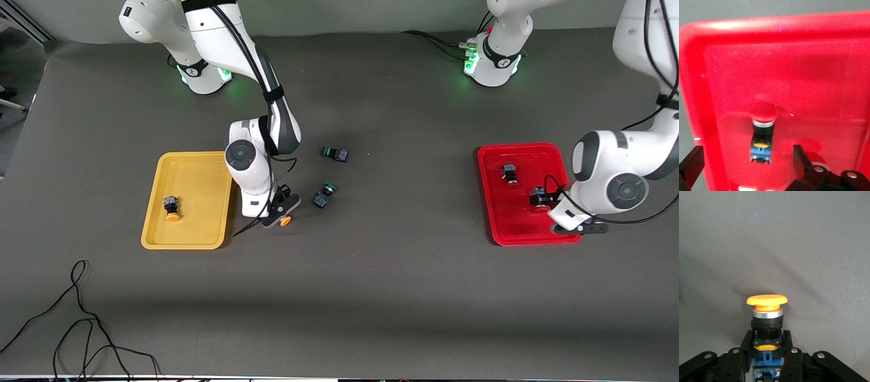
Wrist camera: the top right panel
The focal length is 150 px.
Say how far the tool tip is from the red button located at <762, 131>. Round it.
About 0.04 meters.
